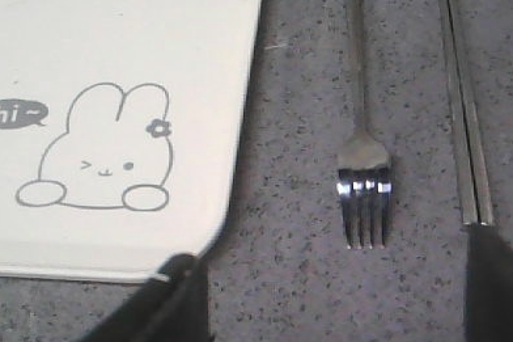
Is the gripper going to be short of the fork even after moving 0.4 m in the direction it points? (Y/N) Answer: N
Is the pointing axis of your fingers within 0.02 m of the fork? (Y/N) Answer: N
